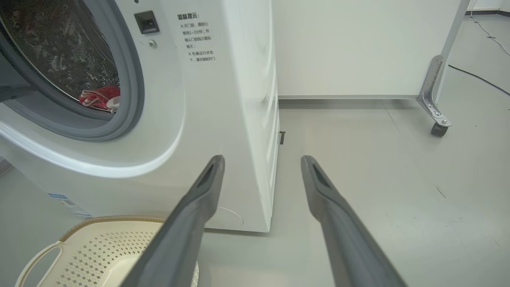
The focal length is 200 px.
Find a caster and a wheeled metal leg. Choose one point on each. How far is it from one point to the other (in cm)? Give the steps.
Caster: at (440, 130), depth ≈ 62.9 cm
Wheeled metal leg: at (425, 98), depth ≈ 71.3 cm
Difference across the image ≈ 12.7 cm
Depth difference = 71.3 − 62.9 = 8.4 cm
Straight-line distance = √(difference across the image² + depth difference²) = √(12.7² + 8.4²) = 15.2 cm
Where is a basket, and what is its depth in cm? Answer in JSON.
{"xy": [101, 246], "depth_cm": 41.7}
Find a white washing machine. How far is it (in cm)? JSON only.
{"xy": [116, 160], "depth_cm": 36.4}
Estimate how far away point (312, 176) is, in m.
0.090
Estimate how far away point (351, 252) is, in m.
0.057
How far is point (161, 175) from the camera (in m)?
0.343
